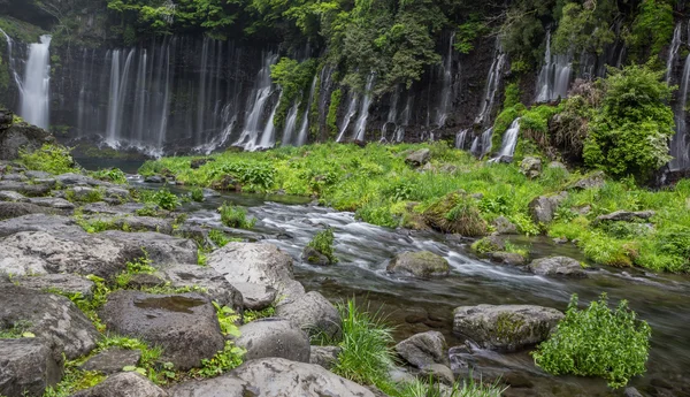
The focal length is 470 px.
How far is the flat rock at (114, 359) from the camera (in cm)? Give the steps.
Edge pixels: (80, 369), (141, 353)
Actual size ≈ 38.0 cm
Apparent size = √((141 - 80)² + (369 - 353)²) = 63 px
Distance = focal length · actual size / apparent size = 470 · 38.0 / 63 = 283.5 cm
